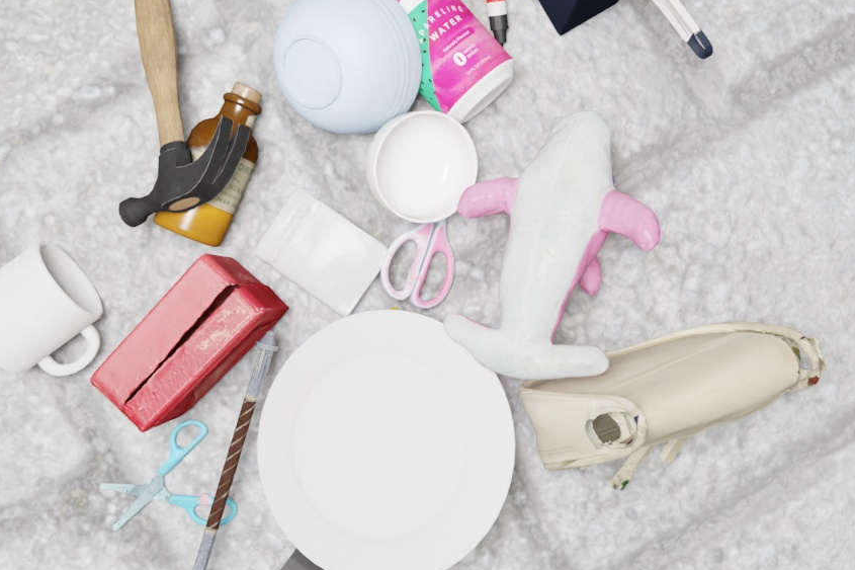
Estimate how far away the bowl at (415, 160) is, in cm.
87.5
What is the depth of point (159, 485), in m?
0.90
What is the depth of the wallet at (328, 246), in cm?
90.8
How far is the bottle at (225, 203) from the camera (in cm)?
89.8
